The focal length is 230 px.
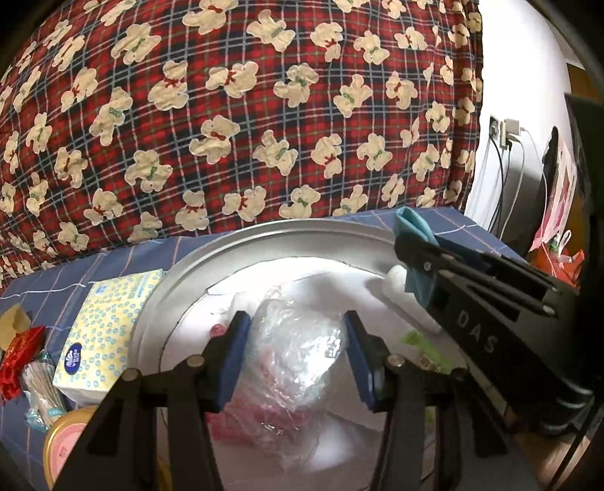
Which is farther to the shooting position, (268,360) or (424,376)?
(268,360)

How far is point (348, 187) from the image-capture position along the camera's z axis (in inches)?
16.24

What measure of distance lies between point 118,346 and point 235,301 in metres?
0.10

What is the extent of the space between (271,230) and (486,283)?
211 mm

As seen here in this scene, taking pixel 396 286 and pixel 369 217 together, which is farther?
pixel 369 217

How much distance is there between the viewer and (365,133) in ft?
1.17

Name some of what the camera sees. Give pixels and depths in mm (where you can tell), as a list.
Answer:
- round metal basin (264,233): 247 mm
- wall socket (506,132)
- clear plastic bag (295,355)
- teal cloth (413,226): 135 mm
- tin (68,438)
- yellow tissue pack (110,325): 130 mm

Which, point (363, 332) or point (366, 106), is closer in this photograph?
point (363, 332)

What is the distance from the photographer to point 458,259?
0.10 metres

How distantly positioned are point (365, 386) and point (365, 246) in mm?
204

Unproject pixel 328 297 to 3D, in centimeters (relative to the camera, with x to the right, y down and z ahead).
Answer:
(3.4, 4.0, 23.6)

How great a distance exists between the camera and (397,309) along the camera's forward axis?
0.711 ft

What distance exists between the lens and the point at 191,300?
8.11 inches

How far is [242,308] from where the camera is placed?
168mm

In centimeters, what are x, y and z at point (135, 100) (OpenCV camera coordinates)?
(-21.9, -21.6, 20.1)

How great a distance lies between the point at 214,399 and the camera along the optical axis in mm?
61

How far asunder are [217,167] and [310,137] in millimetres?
156

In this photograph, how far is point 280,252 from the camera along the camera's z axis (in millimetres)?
264
